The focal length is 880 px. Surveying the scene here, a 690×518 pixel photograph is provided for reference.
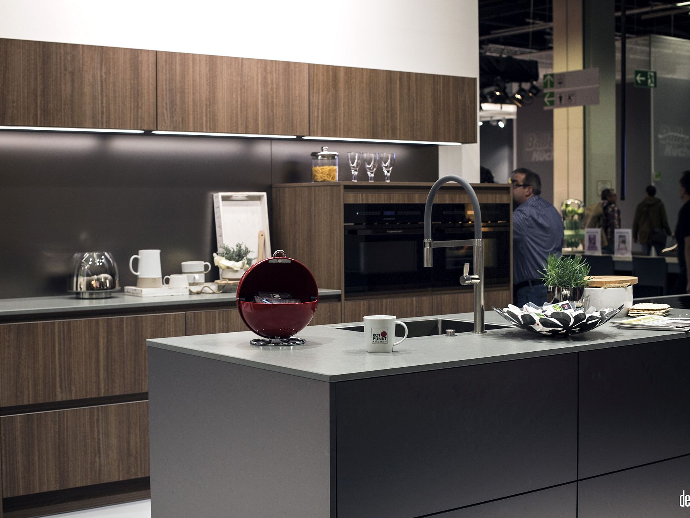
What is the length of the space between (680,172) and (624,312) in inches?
226

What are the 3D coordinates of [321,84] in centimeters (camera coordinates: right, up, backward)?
(-13, 99, -499)

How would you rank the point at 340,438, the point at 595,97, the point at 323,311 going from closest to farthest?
the point at 340,438
the point at 323,311
the point at 595,97

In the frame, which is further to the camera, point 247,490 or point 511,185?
point 511,185

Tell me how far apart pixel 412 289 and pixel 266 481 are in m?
2.89

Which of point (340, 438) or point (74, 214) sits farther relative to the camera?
point (74, 214)

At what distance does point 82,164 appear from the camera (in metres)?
4.63

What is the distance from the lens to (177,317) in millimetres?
4285

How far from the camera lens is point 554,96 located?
814 cm

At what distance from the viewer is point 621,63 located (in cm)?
836

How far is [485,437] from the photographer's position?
7.93ft

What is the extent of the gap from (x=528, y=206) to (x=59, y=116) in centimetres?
298

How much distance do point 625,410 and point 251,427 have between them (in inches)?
47.1

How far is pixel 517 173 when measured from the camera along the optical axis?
6020mm

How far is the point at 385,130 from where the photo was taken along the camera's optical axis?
206 inches

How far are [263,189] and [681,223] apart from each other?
11.3 feet

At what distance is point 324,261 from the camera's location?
4901 mm

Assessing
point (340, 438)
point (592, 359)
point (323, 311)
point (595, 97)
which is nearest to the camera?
point (340, 438)

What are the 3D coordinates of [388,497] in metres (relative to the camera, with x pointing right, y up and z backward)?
(0.11, -0.60, -2.22)

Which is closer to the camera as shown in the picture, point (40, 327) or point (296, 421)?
point (296, 421)

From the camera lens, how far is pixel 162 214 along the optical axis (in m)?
4.90

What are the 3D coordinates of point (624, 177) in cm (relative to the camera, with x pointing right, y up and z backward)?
(235, 69, -747)

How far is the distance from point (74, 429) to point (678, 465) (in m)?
2.60
